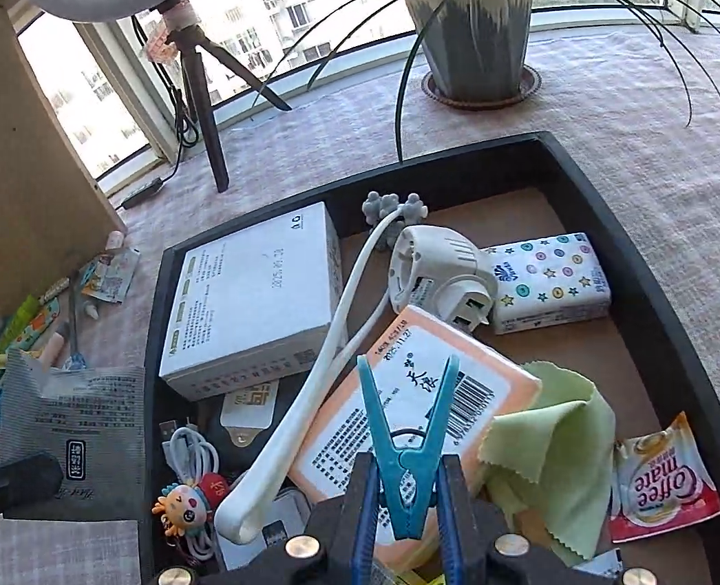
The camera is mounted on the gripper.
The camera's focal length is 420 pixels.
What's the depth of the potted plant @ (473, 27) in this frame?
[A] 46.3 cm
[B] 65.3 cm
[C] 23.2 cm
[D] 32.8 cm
[D]
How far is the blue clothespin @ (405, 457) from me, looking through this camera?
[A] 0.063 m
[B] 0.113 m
[B]
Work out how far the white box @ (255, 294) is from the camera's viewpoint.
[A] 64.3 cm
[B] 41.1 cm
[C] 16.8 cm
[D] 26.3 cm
[D]
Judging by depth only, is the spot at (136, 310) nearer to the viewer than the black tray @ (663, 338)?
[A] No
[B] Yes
[A]
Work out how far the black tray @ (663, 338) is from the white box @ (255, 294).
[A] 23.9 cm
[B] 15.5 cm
[A]
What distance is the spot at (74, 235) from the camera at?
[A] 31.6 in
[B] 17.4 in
[B]
